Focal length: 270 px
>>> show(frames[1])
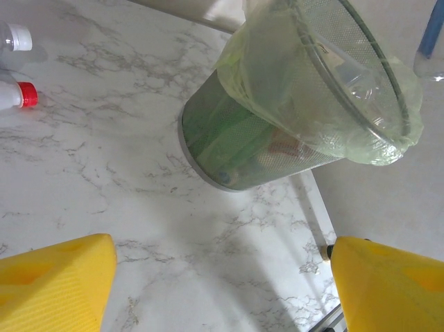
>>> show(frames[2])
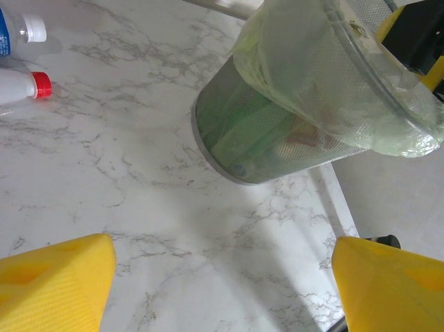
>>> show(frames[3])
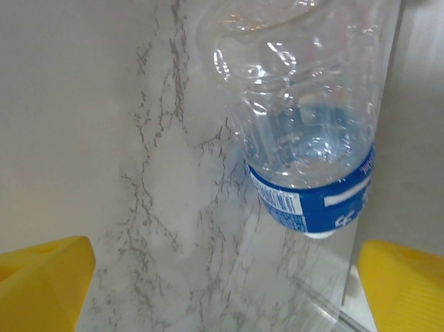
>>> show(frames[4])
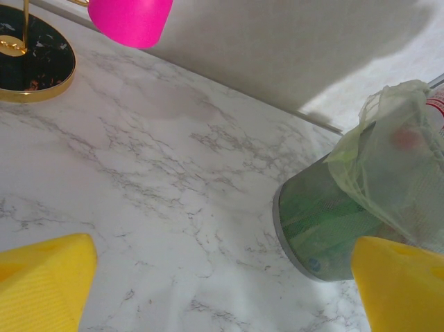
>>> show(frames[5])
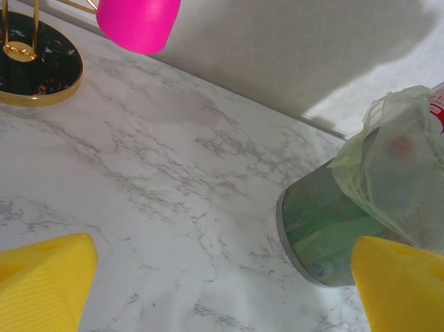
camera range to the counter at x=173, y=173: 43.3 cm
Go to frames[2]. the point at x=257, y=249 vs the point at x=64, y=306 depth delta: 38.7 cm
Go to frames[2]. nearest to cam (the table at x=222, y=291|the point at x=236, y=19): the table at x=222, y=291
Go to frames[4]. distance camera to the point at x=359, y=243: 9.2 cm
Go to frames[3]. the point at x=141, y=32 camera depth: 9.7 cm
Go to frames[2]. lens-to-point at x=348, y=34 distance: 23.7 cm
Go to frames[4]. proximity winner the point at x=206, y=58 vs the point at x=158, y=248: the point at x=158, y=248
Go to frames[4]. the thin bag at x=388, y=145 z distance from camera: 34.2 cm
